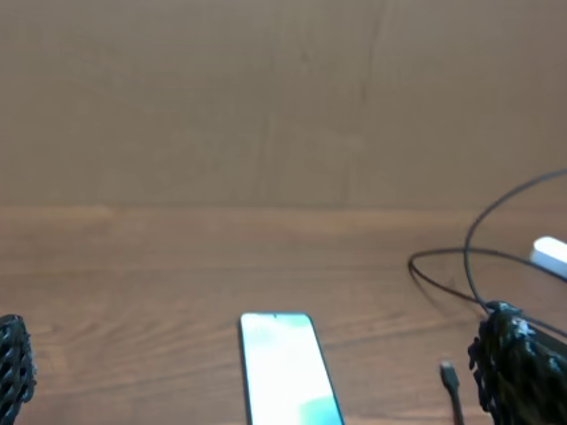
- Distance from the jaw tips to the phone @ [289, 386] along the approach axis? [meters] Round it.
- ~0.19 m.
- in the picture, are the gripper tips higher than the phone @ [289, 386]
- Yes.
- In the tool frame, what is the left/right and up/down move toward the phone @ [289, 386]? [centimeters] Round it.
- 4 cm to the right / 25 cm down.
